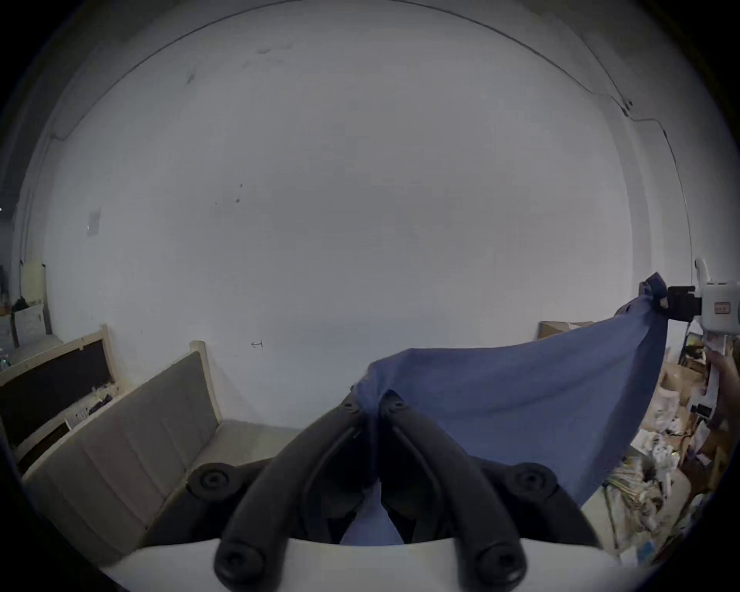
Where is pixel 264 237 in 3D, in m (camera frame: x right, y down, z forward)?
(-0.380, -0.216, 0.712)

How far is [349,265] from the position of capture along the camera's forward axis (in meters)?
0.748

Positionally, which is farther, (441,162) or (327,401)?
(327,401)

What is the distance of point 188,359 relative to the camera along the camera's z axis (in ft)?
2.059

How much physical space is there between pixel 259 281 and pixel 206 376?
0.493 meters

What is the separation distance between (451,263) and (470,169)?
0.404 m

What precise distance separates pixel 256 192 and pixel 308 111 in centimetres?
39.5

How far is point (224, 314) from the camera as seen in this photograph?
0.739m

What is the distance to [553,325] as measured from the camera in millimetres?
794

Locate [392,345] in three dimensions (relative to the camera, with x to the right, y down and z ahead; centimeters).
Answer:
(8.1, 17.8, 79.9)

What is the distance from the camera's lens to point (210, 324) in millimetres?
739

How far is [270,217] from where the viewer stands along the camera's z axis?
2.308 feet

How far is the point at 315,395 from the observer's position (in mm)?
809

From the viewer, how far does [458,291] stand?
2.587 ft

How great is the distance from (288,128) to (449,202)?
2.261 feet

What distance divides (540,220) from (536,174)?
23.4 cm

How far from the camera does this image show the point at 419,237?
75.0 centimetres

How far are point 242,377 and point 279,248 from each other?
55.5 cm

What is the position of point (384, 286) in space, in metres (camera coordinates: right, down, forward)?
(0.051, -0.038, 0.767)

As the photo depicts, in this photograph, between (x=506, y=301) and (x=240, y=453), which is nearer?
(x=240, y=453)
